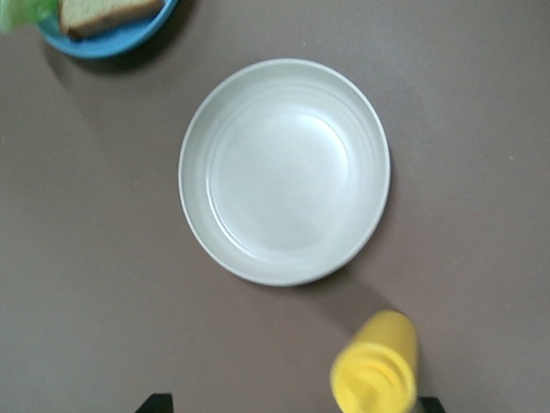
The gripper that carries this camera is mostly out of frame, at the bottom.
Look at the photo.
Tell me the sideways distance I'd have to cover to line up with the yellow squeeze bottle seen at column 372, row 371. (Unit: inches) 1.5 inches to the right.
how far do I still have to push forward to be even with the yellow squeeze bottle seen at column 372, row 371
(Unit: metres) 0.070 metres.
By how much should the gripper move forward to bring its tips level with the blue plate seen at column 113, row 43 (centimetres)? 28.7 centimetres.
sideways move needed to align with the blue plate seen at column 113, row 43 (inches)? 8.0 inches to the left.
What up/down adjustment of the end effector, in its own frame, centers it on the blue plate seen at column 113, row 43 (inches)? 9.6 inches up.
